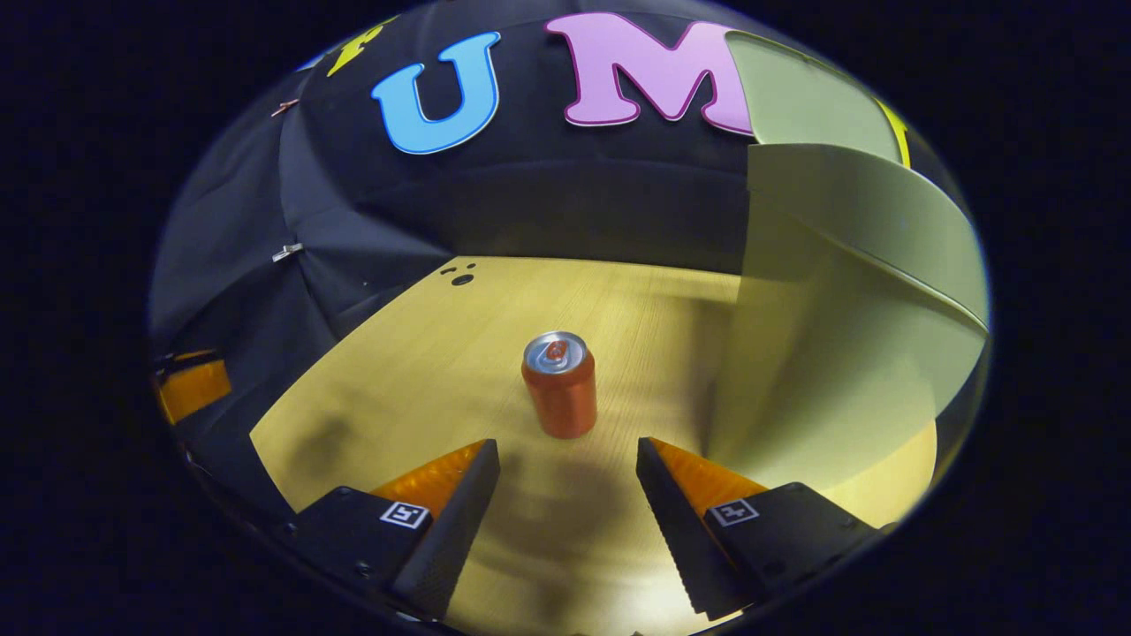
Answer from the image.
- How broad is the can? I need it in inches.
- Around 2.3 inches.
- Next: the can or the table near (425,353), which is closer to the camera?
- The can.
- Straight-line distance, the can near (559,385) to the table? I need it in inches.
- Around 11.8 inches.
